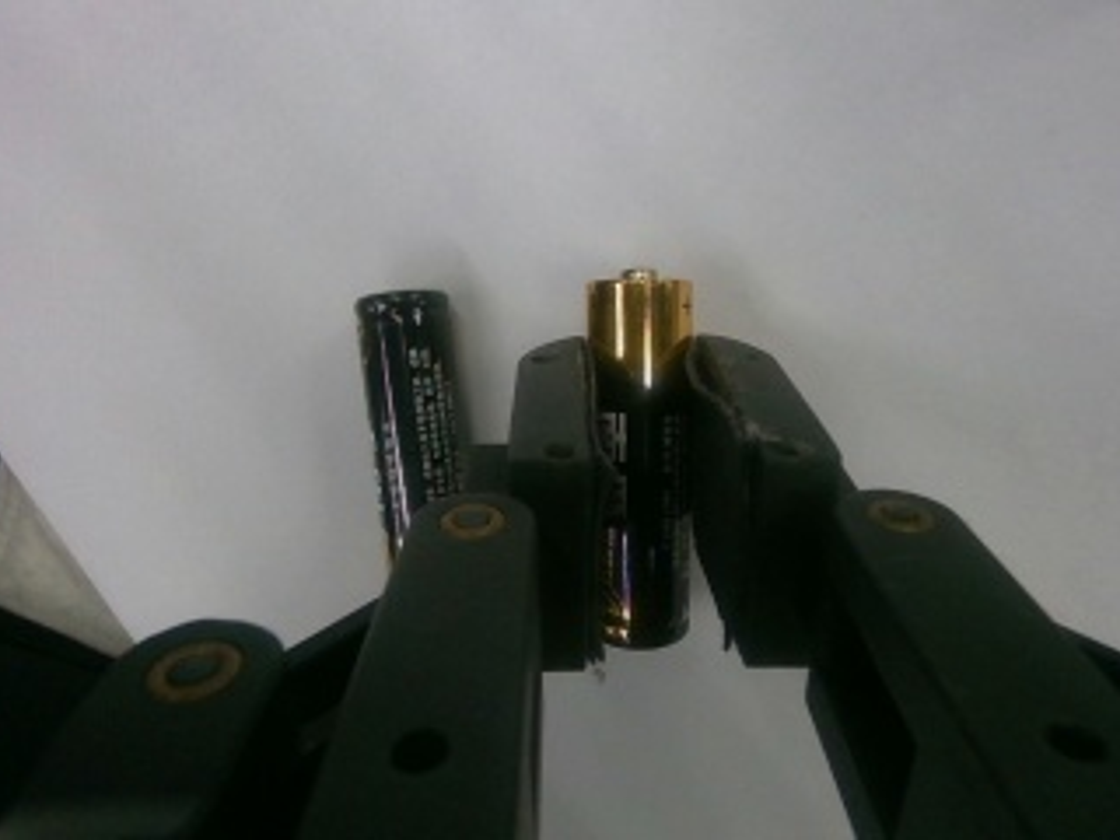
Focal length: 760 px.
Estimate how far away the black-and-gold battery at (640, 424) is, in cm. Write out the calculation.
Actual size ≈ 4.9 cm
Endpoints: (640, 271), (640, 645)
Size in the image = 645 − 271 = 374 px
Depth = focal length × actual size ÷ size in the image = 760 × 4.9 ÷ 374 = 10.0 cm
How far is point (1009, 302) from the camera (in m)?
0.11
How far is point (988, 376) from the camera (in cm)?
10.7
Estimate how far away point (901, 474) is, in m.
0.11
